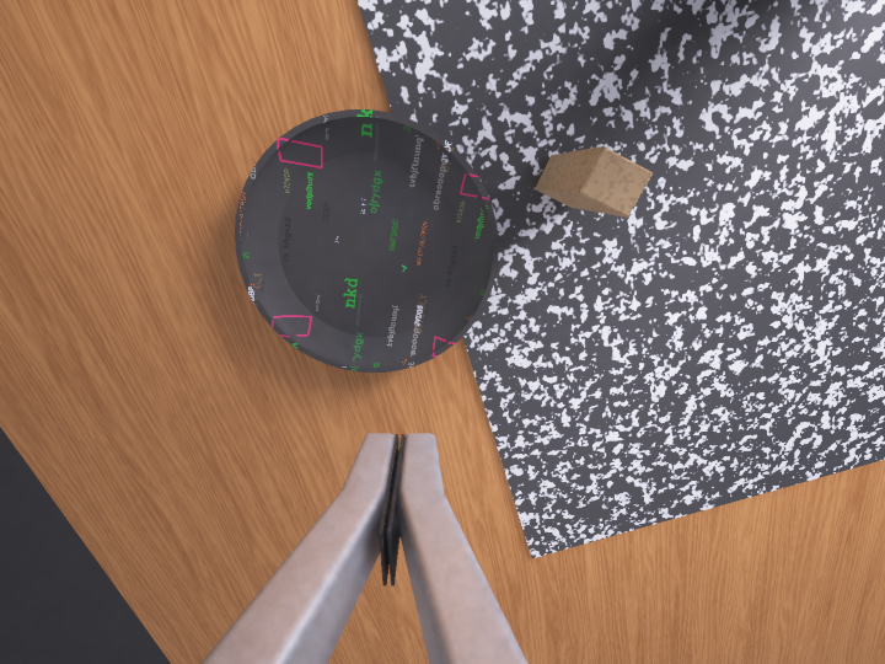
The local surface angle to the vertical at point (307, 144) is 53°.
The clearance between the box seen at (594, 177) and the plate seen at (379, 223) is 28 mm.
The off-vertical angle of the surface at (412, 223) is 90°.
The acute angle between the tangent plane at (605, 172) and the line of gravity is 90°.
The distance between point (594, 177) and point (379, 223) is 117 mm.
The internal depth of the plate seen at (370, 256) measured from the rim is 12 mm.
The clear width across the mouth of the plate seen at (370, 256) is 137 mm.
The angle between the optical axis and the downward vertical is 21°.
